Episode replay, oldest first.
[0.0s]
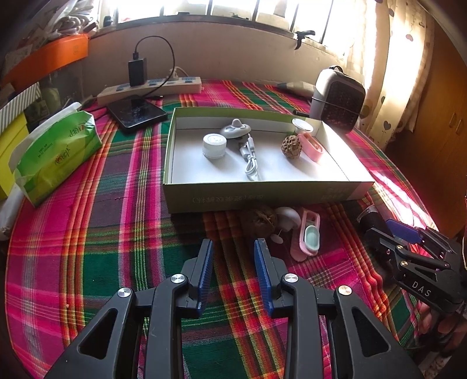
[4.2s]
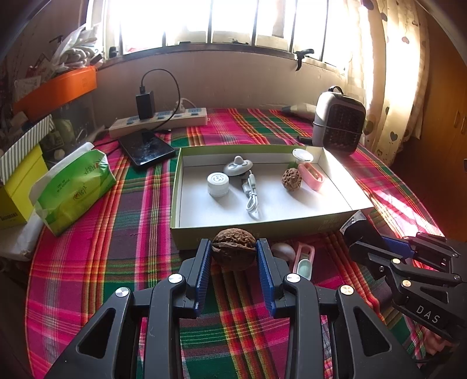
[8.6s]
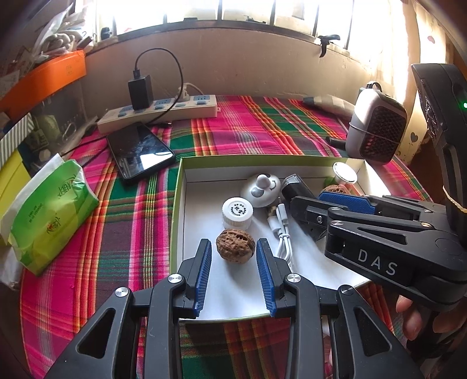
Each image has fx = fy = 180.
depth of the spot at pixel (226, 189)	19.2 cm
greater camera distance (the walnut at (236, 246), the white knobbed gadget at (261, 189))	The white knobbed gadget
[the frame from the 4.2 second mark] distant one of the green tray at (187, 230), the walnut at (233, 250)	The green tray
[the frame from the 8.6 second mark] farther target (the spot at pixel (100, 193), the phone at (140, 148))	The phone at (140, 148)
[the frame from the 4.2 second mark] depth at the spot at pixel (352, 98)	44.5 cm
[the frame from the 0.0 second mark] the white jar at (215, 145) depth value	18.9 cm
